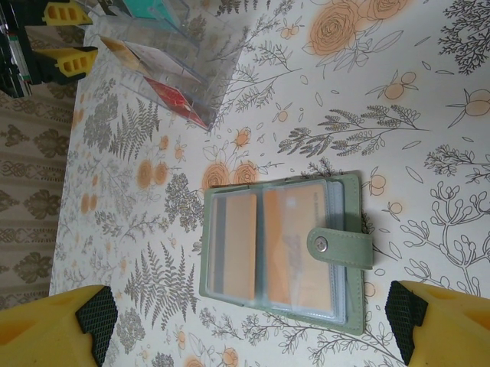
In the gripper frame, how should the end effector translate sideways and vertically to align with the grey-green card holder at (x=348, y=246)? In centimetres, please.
6.1 cm to the right, 4.0 cm down
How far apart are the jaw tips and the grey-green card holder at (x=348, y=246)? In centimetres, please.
10.8 cm
